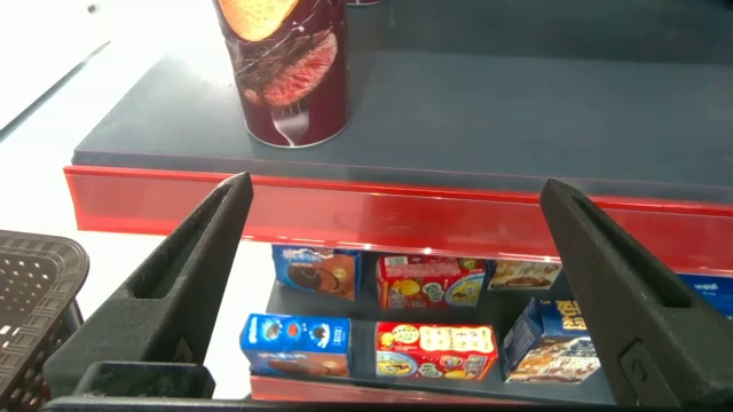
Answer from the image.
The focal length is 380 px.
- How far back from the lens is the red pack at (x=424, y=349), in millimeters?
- Depth: 483 mm.
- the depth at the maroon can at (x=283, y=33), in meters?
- Roughly 0.18 m.
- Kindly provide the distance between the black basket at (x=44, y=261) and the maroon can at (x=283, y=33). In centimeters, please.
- Somewhere around 23 cm.
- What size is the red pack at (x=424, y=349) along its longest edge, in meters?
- Around 0.16 m, longest side.
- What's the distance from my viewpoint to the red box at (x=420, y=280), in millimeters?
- The red box at (x=420, y=280) sits about 564 mm away.
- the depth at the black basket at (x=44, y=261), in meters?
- About 0.25 m.
